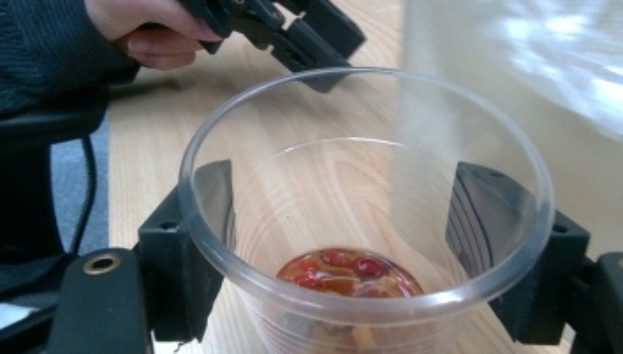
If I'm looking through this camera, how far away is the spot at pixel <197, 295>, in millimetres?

74 mm

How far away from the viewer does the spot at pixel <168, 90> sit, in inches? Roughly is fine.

11 in

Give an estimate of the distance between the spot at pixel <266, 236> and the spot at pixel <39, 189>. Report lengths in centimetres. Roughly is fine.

28 cm

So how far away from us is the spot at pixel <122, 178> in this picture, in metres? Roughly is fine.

0.22 m

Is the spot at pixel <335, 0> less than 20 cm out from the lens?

No

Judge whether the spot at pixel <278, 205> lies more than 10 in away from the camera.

No

